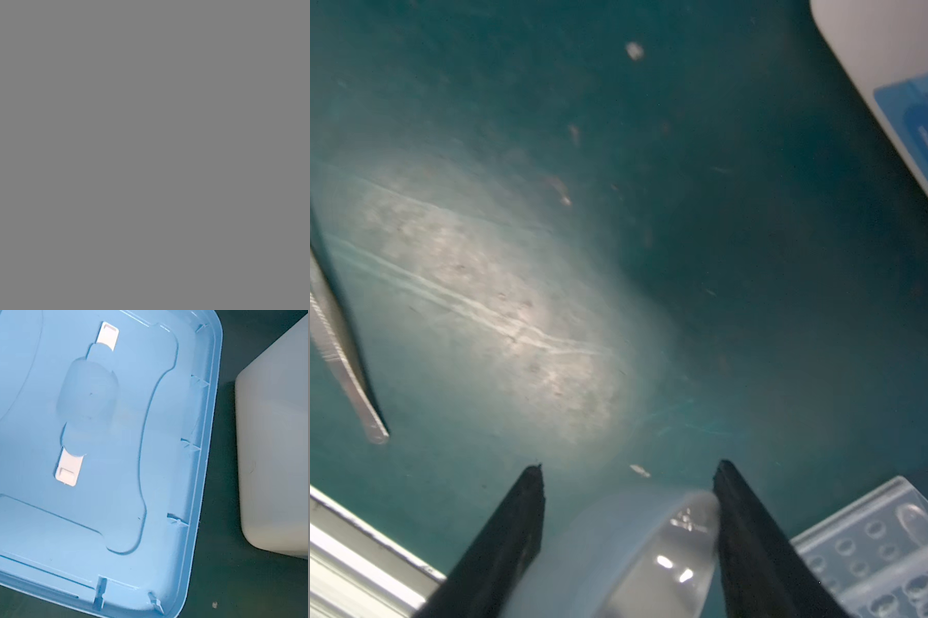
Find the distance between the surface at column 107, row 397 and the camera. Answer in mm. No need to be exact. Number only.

291

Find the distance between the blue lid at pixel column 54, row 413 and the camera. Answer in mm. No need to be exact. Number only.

258

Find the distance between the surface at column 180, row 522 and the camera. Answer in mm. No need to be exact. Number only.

297

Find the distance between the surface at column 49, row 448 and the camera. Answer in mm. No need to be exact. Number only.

248

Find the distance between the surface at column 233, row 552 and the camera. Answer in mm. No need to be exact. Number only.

329

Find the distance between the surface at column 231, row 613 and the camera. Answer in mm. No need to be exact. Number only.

309

